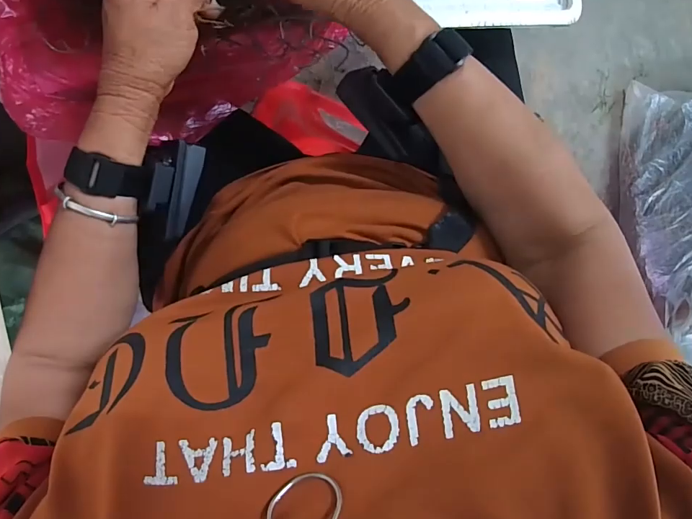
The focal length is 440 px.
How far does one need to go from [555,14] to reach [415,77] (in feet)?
0.752

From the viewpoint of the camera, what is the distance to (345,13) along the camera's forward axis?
0.805ft

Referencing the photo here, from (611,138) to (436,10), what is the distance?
2.930ft

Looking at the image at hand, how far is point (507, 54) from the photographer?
44.3 cm

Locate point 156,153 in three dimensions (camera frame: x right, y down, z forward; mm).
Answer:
(-127, -72, 274)

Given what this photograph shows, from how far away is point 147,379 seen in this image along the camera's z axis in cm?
17.1

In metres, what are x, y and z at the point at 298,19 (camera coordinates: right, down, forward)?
(-0.031, -0.195, 0.323)

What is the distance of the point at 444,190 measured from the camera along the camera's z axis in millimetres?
323

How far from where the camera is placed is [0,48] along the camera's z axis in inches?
10.48

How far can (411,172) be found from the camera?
32.5 centimetres

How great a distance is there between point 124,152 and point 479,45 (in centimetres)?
37.5

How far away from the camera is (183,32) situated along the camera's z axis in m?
0.237

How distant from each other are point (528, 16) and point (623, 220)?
2.928ft

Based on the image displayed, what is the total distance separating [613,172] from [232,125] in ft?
3.341

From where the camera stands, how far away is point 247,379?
0.173 m

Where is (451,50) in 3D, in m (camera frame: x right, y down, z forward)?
(0.069, -0.124, 0.244)

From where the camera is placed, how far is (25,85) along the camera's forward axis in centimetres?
29.3
